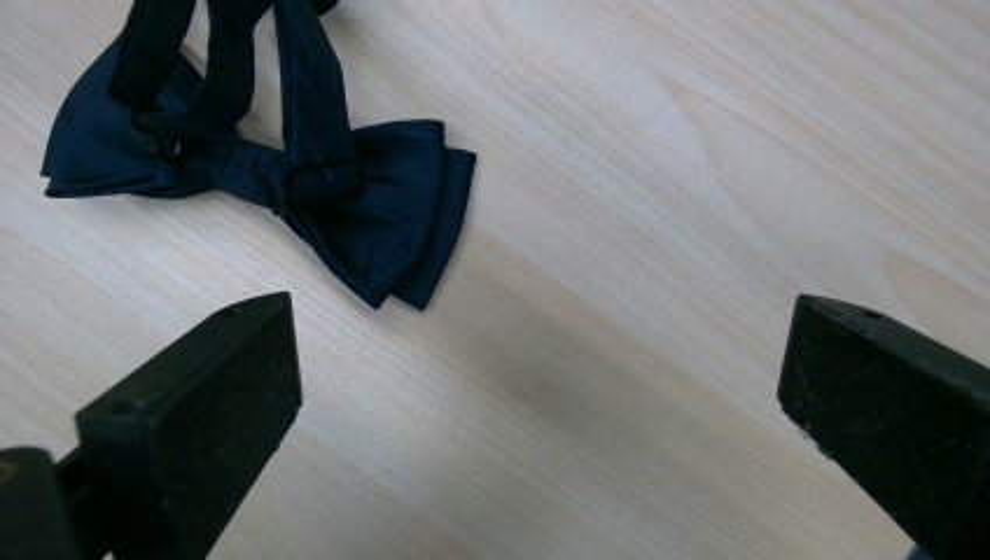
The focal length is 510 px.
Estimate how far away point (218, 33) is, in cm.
12.8
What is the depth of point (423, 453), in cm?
15.3
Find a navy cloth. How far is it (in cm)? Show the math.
Location: (365, 187)
Edge pixels: (95, 64), (468, 192)
Size in the image = √((468 − 95)² + (192 − 64)²) = 394 px
Physical size ≈ 11.1 cm
Depth = focal length × physical size ÷ size in the image = 510 × 11.1 ÷ 394 = 14.4 cm
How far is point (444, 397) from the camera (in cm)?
15.3
